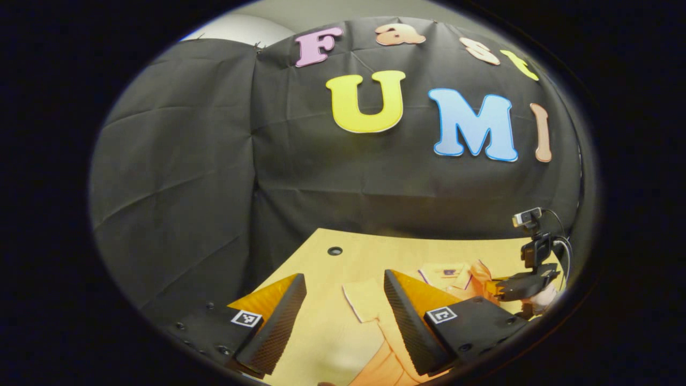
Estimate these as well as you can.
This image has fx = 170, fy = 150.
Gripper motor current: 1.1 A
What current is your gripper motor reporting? 1.1 A
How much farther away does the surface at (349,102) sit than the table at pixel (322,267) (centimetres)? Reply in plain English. Looks like 14.7 cm.
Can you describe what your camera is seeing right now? A fisheye view shows my two gripper fingers over a light wooden table, with a black curtain behind it decorated with colourful letters.
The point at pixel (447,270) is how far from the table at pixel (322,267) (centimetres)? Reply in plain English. About 41.4 cm.
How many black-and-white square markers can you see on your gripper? Two
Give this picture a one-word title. Workspace
